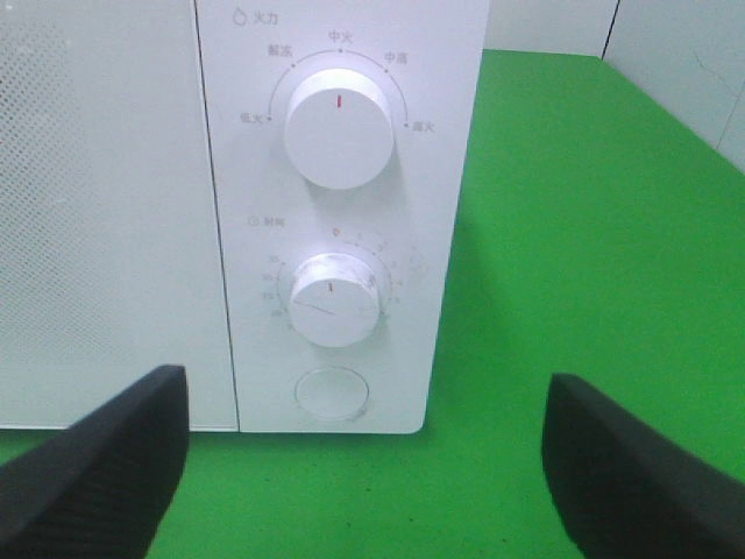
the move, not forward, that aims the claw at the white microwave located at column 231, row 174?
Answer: 2.0 inches to the left, 1.0 inches up
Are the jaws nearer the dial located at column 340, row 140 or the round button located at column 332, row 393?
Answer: The dial
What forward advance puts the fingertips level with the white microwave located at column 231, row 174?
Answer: 4.4 inches
